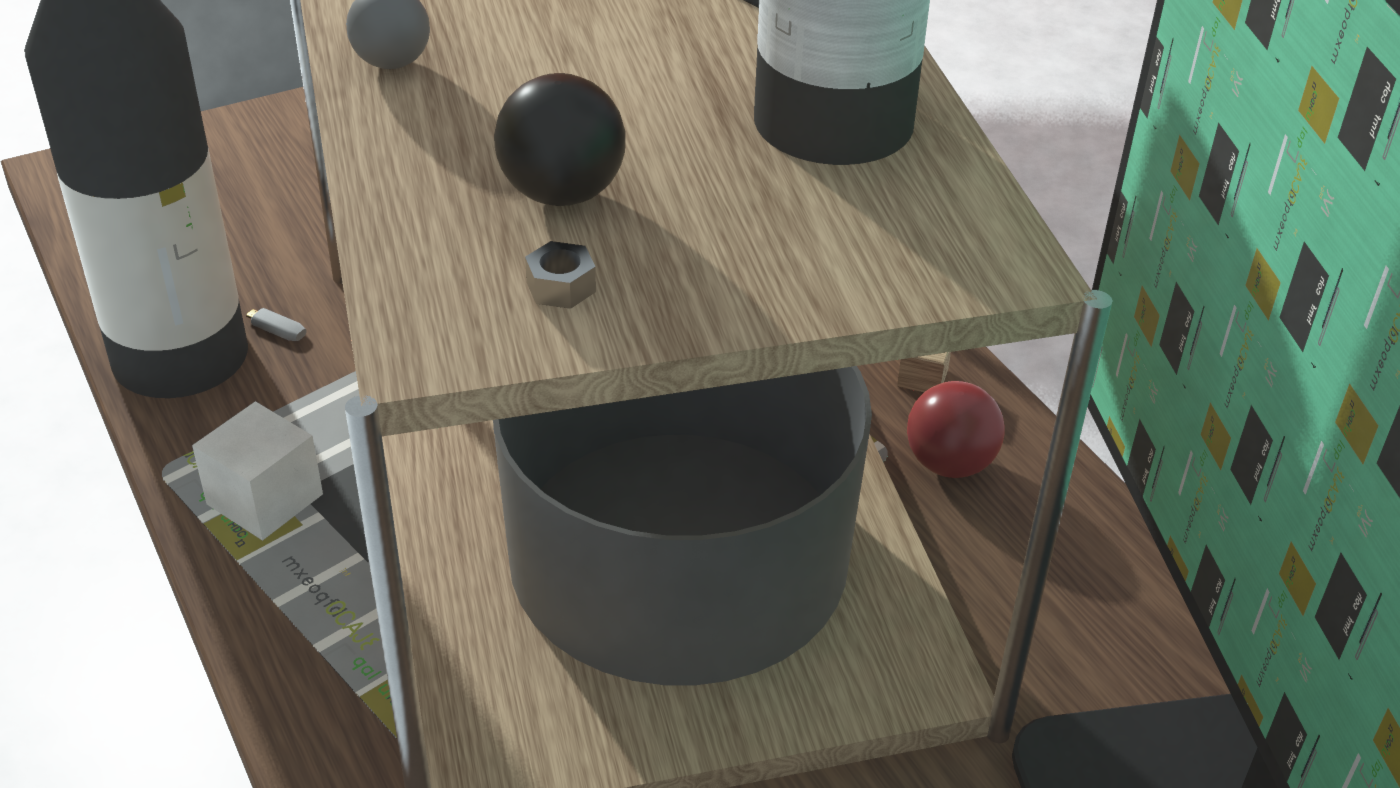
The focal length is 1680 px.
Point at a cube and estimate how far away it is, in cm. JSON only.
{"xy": [258, 470], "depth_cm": 96.0}
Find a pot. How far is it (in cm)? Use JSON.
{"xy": [687, 488], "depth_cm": 99.7}
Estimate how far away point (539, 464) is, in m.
0.982
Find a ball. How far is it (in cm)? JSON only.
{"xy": [388, 31], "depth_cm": 79.5}
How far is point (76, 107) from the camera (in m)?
0.935
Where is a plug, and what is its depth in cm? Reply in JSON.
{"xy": [277, 324], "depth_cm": 112.2}
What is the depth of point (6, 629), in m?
1.762
